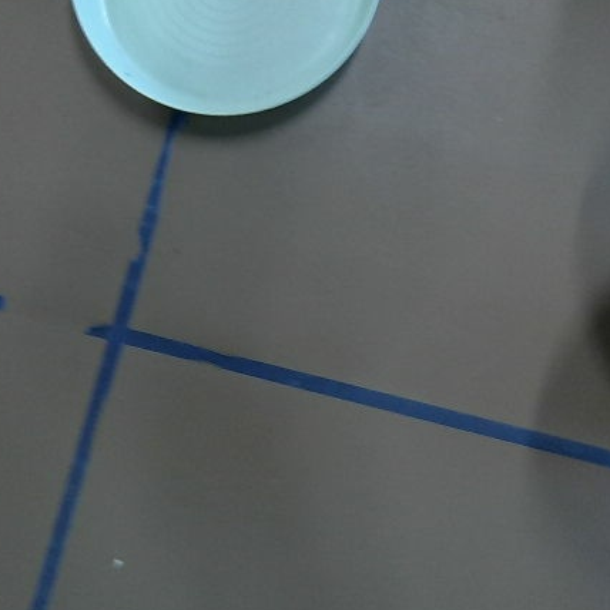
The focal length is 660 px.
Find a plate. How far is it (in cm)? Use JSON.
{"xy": [213, 23], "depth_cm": 40.3}
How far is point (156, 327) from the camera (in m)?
0.396
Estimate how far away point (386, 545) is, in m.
0.387
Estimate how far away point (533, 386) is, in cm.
38.9
